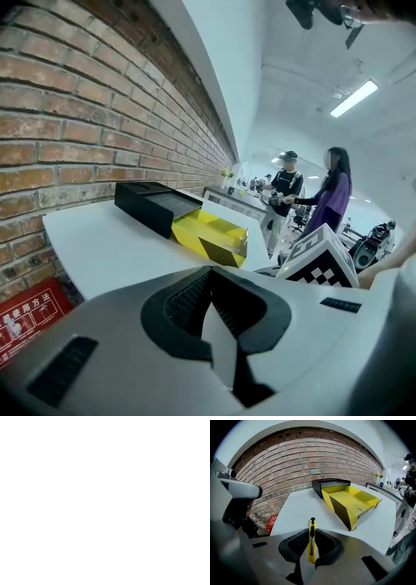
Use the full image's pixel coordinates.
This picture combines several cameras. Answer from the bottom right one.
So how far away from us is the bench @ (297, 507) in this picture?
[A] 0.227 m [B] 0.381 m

A

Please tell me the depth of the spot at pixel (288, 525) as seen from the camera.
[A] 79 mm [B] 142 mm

B

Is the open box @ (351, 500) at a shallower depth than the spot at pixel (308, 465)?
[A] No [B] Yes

B

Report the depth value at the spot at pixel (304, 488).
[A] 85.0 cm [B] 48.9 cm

B

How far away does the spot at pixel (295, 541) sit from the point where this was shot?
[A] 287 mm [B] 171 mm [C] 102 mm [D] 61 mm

D

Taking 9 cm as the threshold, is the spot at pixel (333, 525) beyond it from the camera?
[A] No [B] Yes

B

